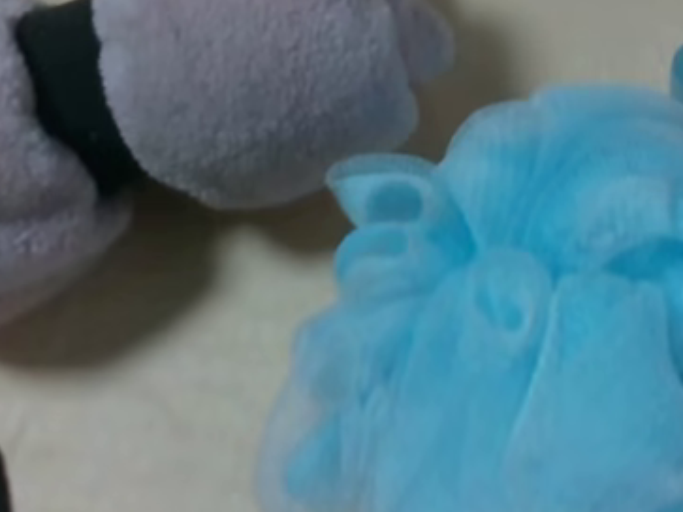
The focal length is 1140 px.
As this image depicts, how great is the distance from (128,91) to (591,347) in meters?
0.150

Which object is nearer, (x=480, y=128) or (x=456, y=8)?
(x=480, y=128)

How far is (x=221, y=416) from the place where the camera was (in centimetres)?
35.1

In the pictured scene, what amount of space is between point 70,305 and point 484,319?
176 mm

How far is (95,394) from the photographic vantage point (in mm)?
360

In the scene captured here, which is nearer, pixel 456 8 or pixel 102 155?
pixel 102 155

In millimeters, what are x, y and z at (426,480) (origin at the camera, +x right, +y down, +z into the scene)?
(18, 47, 243)

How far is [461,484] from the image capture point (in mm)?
235

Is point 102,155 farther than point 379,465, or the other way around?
point 102,155

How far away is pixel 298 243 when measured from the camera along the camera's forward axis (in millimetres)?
367

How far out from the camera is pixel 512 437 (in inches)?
8.89

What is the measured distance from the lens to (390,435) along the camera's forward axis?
0.825ft

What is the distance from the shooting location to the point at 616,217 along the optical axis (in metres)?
0.239

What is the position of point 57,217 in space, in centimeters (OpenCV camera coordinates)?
(-7.8, -1.1, 32.3)

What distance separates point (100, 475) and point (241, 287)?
0.070 metres

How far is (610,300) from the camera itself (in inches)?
8.90

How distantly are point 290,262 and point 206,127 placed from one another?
70 mm
